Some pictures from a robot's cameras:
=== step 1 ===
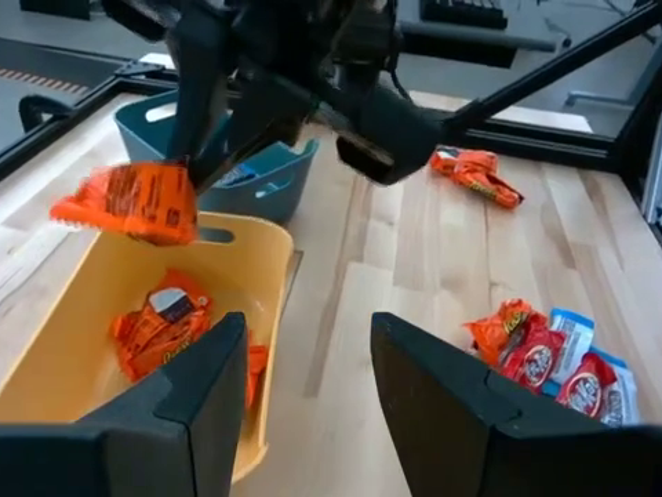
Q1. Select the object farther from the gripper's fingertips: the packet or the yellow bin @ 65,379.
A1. yellow bin

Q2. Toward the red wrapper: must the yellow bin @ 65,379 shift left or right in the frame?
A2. right

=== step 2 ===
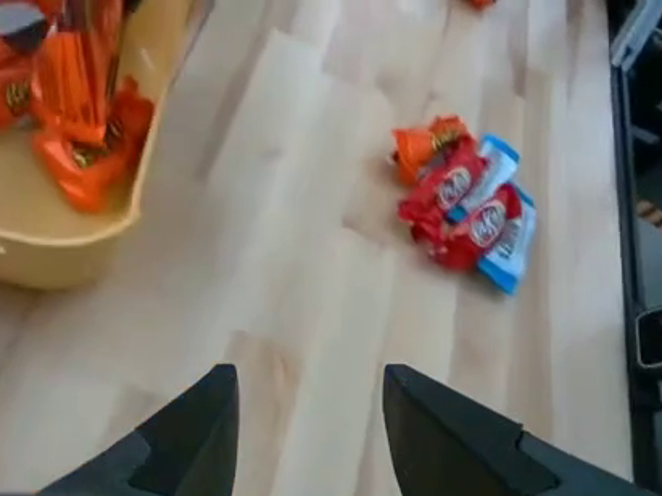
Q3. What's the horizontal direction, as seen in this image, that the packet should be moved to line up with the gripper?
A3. left

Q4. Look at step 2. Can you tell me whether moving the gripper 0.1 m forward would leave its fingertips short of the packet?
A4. yes

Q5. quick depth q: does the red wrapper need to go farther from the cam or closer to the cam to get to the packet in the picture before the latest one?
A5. closer

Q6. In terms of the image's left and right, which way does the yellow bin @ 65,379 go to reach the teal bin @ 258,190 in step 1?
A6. right

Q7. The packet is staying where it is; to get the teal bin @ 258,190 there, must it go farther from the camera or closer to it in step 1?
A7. closer

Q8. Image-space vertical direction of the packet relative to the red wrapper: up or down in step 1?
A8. up

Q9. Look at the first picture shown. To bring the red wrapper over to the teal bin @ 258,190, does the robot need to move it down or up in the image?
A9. up

